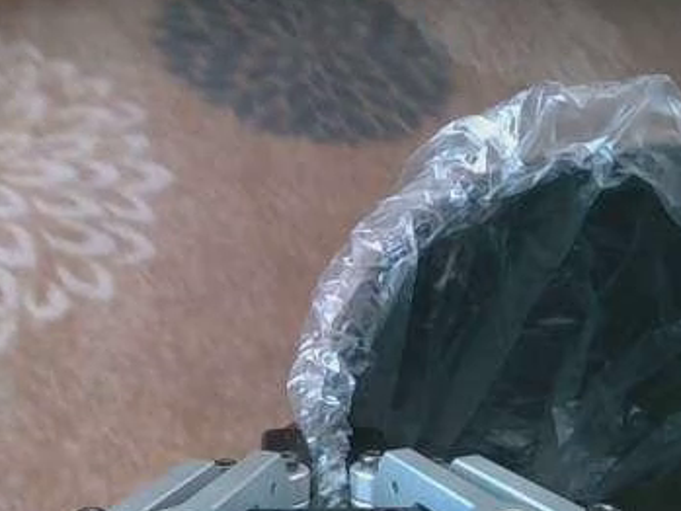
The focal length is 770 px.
lens-to-point at <211, 320> distance (millimetres) = 634
the point at <242, 381> distance from lens (millimetres) = 601
the point at <324, 186> depth value (millimetres) = 784
